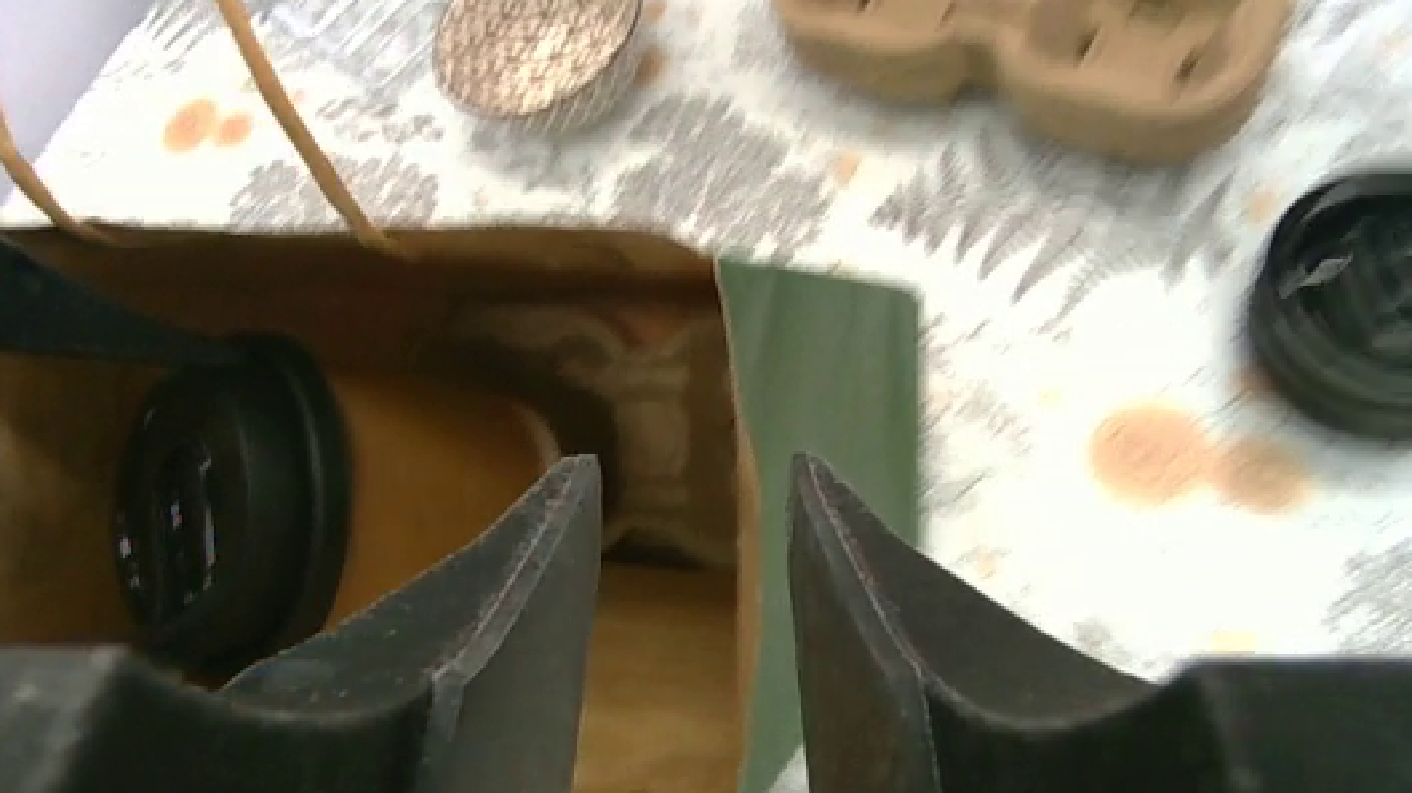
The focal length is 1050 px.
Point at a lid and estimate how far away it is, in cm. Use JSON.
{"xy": [1402, 300], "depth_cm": 35.8}
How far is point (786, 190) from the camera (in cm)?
52.2
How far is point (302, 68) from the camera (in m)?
0.675
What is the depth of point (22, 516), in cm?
24.2
